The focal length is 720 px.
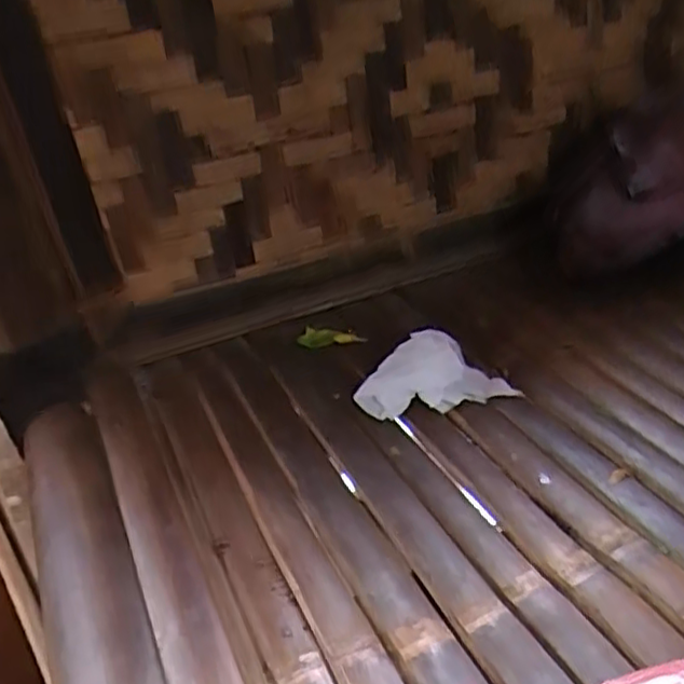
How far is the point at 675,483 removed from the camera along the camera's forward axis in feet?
1.37

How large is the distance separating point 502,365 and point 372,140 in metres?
0.23

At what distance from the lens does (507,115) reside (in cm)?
68.5

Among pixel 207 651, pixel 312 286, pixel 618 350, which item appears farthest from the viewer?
pixel 312 286

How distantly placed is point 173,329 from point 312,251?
0.14m

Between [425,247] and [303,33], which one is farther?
[425,247]

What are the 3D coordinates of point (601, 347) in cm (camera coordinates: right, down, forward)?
(20.3, 0.5, 56.1)

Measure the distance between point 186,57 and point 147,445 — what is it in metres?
0.28

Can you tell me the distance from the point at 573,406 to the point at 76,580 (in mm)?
335

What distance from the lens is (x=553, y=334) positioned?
572 millimetres

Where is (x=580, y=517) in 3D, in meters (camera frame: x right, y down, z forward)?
(0.136, 0.100, 0.408)

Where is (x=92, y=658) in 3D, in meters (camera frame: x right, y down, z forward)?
(-0.127, 0.161, 0.364)

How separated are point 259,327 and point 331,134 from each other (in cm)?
18.0

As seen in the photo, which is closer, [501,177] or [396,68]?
[396,68]

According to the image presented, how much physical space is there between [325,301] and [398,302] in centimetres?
7.3

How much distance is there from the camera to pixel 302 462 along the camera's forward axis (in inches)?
18.23

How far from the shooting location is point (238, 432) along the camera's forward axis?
0.49 m

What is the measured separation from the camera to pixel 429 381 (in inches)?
20.25

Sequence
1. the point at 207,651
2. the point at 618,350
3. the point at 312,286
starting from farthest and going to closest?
1. the point at 312,286
2. the point at 618,350
3. the point at 207,651

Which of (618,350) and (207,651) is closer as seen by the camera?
(207,651)

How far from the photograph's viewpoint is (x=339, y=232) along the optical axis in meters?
0.66

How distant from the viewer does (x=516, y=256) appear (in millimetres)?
709

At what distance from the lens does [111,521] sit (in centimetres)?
42.8
